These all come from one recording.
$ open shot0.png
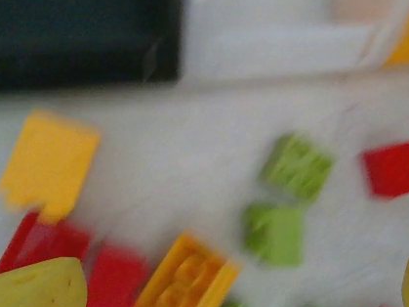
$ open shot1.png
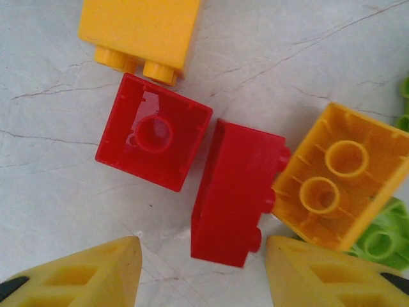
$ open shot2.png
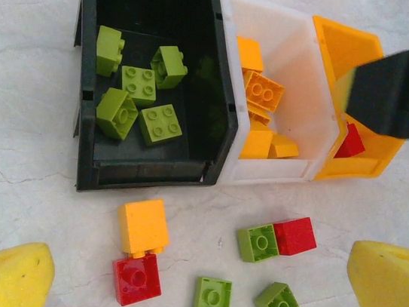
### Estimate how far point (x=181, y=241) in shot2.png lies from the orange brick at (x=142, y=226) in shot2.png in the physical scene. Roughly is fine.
2 in

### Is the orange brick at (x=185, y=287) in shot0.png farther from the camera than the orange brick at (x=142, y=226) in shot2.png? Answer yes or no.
no

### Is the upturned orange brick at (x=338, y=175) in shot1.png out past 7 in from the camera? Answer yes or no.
no

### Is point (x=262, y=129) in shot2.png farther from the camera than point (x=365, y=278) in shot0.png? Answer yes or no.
yes

